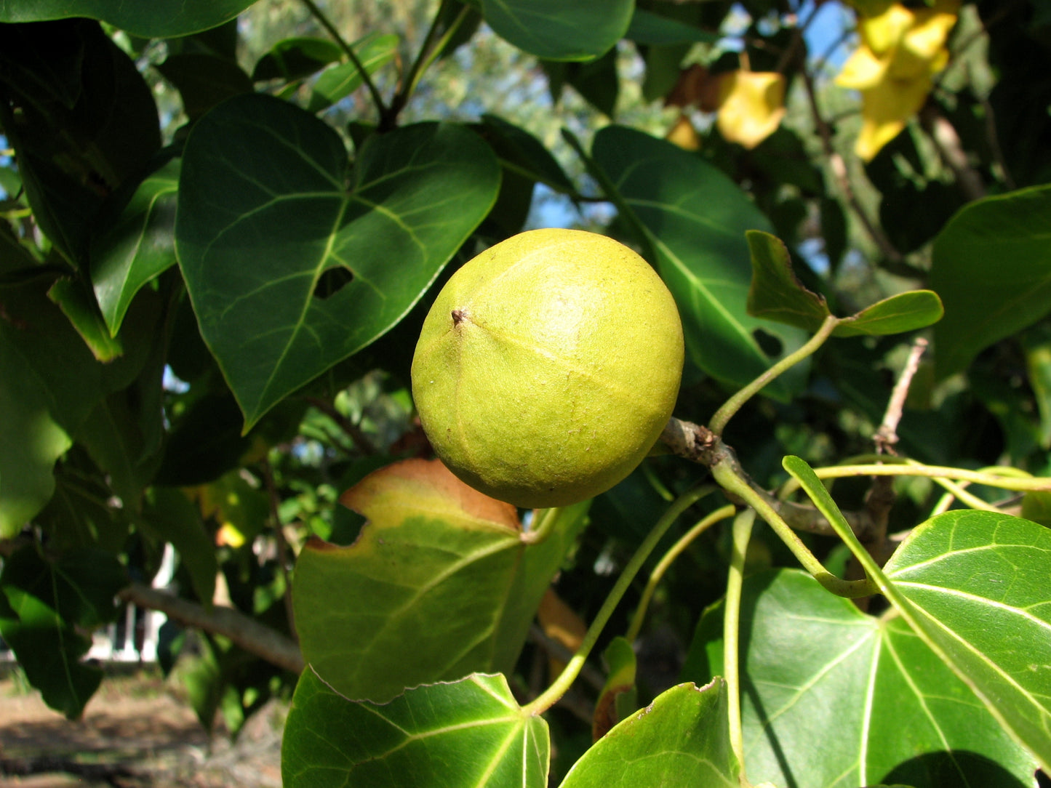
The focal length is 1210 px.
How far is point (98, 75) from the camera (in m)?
0.19
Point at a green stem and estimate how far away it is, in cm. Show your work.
Pixel: (613, 602)
Edges: (533, 715), (703, 485)
Size in the image = √((703 − 533)² + (715 − 485)²) = 286 px
Actual size ≈ 3.6 cm
Depth = focal length × actual size ÷ size in the image = 1210 × 3.6 ÷ 286 = 15.2 cm
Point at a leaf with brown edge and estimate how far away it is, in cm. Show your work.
Pixel: (422, 583)
Edges: (300, 642), (587, 505)
Size in the image = √((587 − 300)² + (642 − 505)²) = 318 px
Actual size ≈ 4.4 cm
Depth = focal length × actual size ÷ size in the image = 1210 × 4.4 ÷ 318 = 16.7 cm
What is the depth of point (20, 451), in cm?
17.9
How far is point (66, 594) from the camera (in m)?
0.23
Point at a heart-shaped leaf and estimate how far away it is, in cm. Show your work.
Pixel: (314, 236)
Edges: (195, 309), (478, 139)
Size in the image = √((478 − 195)² + (309 − 139)²) = 330 px
Actual size ≈ 4.5 cm
Depth = focal length × actual size ÷ size in the image = 1210 × 4.5 ÷ 330 = 16.5 cm
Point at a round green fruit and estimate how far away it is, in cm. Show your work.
Pixel: (549, 368)
Edges: (467, 481), (630, 250)
Size in the image = √((630 − 467)² + (481 − 250)²) = 283 px
Actual size ≈ 3.1 cm
Depth = focal length × actual size ÷ size in the image = 1210 × 3.1 ÷ 283 = 13.3 cm
